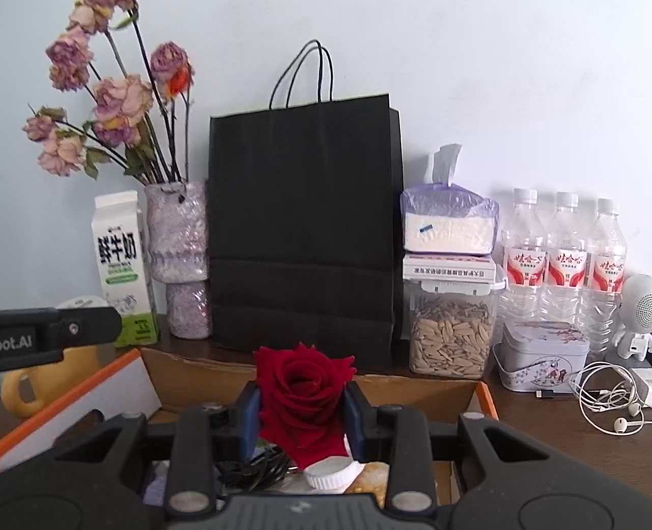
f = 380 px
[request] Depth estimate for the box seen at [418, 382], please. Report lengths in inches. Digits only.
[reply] 11.3
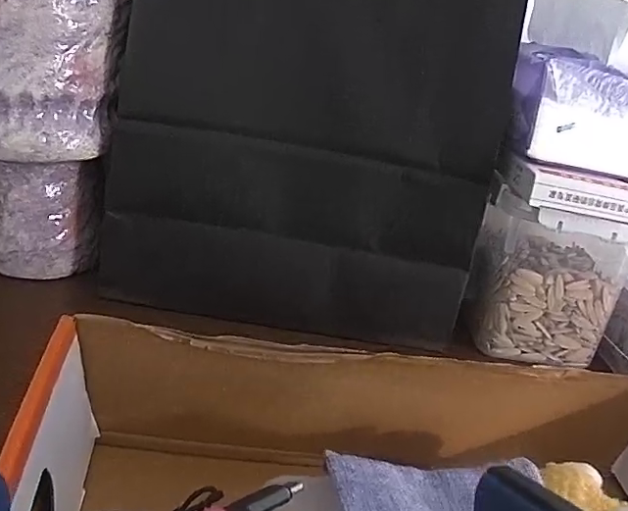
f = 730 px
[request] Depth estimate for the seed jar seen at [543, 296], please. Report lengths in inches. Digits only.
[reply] 19.9
